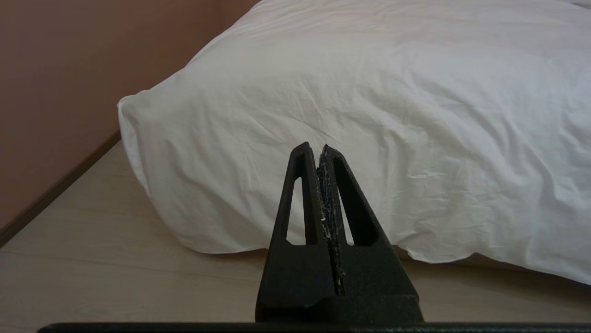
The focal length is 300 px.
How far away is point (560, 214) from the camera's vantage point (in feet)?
1.852

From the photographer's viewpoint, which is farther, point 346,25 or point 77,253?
point 77,253

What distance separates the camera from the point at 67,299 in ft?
2.630

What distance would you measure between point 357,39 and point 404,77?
0.513 feet

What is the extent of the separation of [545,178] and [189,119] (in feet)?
2.302

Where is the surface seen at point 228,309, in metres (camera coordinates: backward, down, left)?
(-0.784, 0.373, 0.175)

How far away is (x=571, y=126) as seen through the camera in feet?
1.731

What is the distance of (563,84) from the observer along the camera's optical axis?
54.9 centimetres

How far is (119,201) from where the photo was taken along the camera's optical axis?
1.085 m

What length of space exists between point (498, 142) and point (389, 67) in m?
0.239

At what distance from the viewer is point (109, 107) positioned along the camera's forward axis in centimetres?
134.4

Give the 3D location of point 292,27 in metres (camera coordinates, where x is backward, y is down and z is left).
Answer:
(-0.748, -0.351, 0.005)

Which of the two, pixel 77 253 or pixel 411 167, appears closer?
pixel 411 167

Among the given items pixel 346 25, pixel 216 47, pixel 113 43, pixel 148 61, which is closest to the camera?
pixel 216 47

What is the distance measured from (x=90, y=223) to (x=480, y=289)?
1236 mm

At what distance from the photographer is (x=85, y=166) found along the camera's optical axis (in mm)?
1226

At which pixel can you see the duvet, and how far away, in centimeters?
(369, 116), 56.4 centimeters

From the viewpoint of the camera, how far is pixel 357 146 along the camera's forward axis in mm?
577
